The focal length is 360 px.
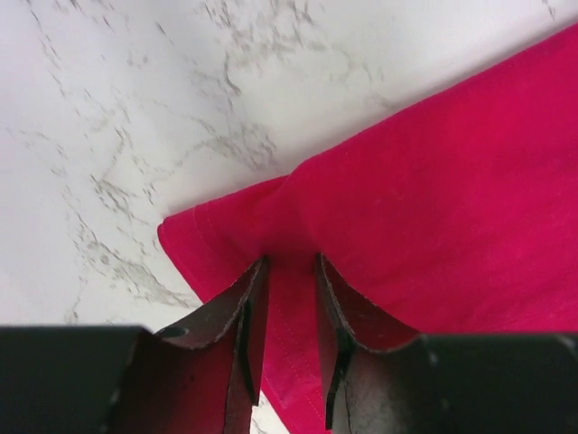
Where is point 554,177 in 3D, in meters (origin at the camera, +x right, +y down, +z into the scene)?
(0.096, -0.015, 0.130)

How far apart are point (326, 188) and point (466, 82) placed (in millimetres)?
62

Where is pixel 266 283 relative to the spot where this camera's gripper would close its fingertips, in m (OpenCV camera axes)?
(-0.009, 0.006, -0.013)

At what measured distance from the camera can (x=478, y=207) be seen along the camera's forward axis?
135mm

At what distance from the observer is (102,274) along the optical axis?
16.8 cm

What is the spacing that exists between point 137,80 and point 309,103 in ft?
0.223

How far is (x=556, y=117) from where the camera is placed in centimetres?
12.3

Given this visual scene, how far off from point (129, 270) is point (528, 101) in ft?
0.581

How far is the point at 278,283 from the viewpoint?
0.152 m

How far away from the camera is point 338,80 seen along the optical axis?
0.130m

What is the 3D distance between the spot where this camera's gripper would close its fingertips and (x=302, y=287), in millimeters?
13

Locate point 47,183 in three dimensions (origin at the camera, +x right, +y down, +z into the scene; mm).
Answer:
(-110, -16, 156)

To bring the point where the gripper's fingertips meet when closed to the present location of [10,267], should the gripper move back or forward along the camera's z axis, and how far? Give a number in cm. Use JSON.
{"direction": "forward", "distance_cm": 2.3}

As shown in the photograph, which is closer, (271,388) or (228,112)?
(228,112)

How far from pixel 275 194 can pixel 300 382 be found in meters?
0.092

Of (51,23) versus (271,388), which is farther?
(271,388)

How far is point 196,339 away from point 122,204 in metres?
0.110

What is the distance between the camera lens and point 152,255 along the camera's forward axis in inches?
6.36

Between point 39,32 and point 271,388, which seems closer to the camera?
point 39,32

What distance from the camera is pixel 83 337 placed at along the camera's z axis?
1.32 inches

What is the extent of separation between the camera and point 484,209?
13.5 centimetres

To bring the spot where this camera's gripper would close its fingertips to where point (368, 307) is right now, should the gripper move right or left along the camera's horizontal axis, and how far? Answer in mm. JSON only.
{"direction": "right", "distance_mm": 20}

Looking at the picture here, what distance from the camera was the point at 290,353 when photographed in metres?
0.162

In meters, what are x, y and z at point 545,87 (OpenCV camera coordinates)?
(0.086, -0.045, 0.120)

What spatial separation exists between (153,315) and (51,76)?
112 mm
